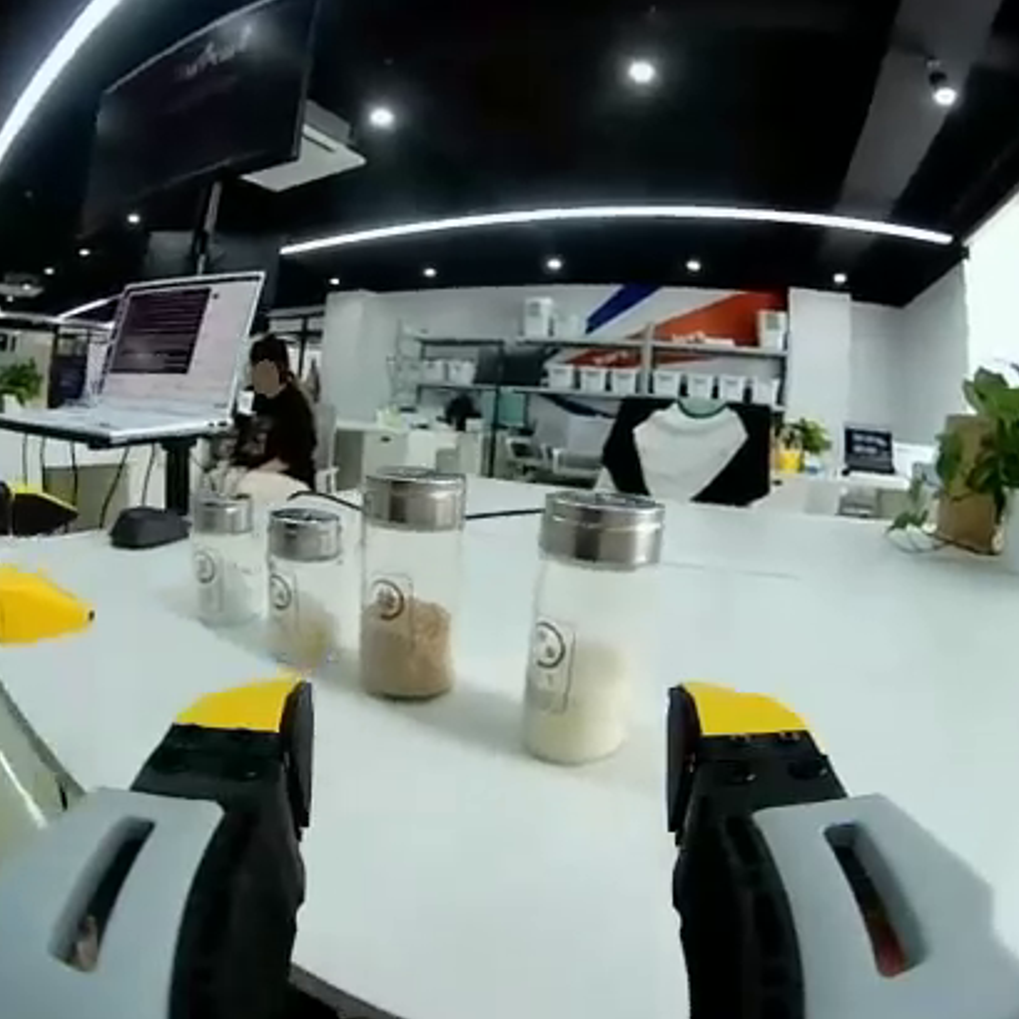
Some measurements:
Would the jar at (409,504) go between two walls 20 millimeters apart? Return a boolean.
False
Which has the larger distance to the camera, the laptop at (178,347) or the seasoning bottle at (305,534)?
The laptop
